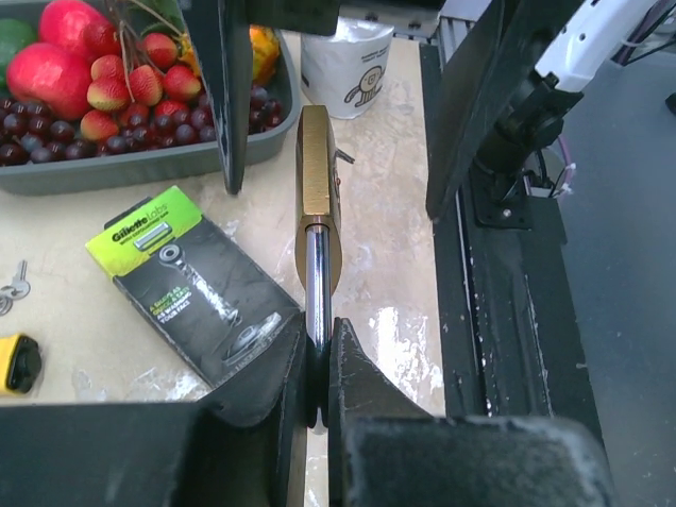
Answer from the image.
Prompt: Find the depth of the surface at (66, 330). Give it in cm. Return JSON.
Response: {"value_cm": 37.8}

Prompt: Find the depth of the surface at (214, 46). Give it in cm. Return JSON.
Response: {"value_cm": 14.2}

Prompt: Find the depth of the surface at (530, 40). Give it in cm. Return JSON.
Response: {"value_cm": 13.6}

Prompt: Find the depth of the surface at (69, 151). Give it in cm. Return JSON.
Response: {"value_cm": 40.8}

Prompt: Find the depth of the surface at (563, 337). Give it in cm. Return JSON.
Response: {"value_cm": 42.8}

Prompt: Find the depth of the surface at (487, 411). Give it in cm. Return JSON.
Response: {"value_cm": 38.9}

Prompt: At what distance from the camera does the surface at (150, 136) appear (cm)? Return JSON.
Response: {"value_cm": 44.4}

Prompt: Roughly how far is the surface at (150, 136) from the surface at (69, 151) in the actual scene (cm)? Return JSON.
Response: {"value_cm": 7.7}

